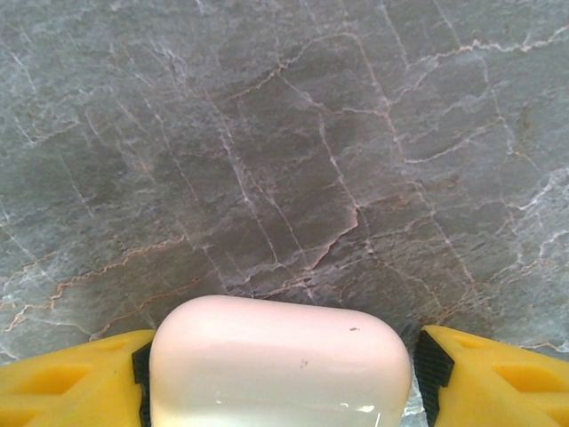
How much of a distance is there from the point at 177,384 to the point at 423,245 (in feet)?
0.213

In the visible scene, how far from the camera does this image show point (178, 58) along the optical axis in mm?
72

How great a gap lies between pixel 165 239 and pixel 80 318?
0.111 feet

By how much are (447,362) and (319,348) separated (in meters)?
0.028

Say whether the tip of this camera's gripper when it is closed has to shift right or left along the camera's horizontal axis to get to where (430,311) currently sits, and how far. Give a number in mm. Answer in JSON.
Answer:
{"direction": "right", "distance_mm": 37}

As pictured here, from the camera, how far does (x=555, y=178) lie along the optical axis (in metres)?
0.079

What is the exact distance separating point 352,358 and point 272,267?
0.028 meters

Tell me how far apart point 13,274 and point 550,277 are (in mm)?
136

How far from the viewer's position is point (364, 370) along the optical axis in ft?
0.247

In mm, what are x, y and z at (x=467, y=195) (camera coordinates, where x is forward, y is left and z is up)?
(81, -42, 4)

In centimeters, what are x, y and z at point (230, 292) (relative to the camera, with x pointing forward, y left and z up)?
(8.8, 1.5, -2.1)

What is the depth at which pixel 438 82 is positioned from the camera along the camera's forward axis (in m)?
0.073

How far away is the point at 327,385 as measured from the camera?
75 millimetres

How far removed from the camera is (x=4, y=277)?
8.8 cm

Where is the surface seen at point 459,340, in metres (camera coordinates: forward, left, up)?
(0.080, -0.040, -0.030)

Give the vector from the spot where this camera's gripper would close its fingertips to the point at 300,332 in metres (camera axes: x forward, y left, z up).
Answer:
(-0.016, -0.002, 0.008)

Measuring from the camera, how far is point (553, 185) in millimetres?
80

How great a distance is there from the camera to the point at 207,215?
8.2 centimetres

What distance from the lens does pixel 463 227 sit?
3.27 inches

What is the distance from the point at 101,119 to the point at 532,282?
0.362 feet

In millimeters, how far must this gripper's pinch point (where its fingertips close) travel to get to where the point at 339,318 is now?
19
